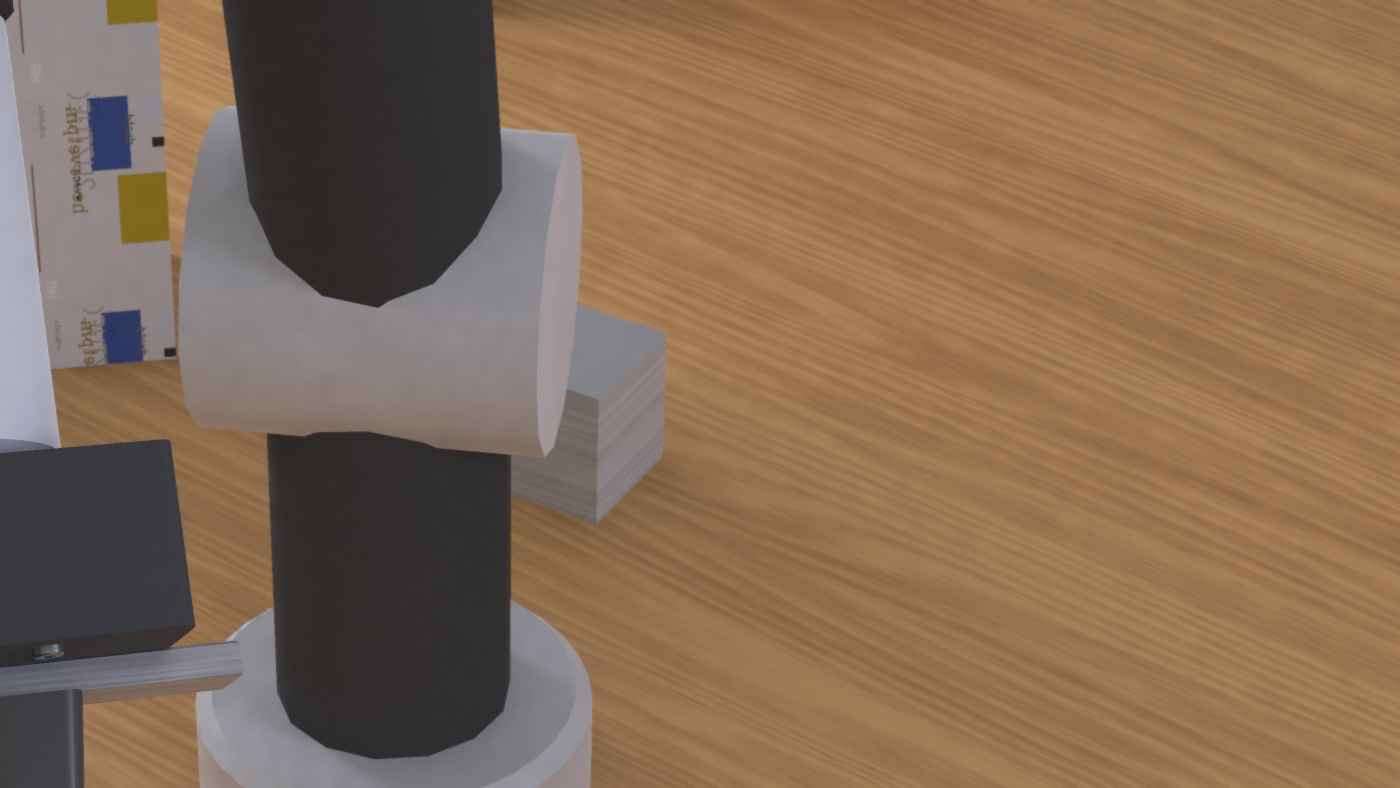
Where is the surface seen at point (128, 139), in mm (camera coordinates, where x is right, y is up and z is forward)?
(-159, 71, 1109)

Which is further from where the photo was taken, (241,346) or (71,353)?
(71,353)

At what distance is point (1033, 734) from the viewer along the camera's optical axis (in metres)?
1.022

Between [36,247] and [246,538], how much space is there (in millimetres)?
111

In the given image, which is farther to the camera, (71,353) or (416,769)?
(71,353)

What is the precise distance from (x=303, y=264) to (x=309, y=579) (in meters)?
0.094

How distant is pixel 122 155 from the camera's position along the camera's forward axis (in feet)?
3.645

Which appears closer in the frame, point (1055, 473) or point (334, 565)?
point (334, 565)

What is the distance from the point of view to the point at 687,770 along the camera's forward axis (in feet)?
3.300

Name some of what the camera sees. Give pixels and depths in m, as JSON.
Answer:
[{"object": "block", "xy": [601, 420], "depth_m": 1.074}]

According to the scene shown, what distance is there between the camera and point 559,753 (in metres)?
0.958

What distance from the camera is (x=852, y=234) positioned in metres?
1.221

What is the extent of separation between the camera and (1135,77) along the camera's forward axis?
130.7 centimetres

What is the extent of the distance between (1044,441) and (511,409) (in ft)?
0.940

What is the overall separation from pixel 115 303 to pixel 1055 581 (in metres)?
0.281

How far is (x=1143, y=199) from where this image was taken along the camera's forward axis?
4.077ft

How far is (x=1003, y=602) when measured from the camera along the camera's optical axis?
1.068 metres

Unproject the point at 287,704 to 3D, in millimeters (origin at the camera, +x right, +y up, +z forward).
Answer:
(-100, -75, 961)
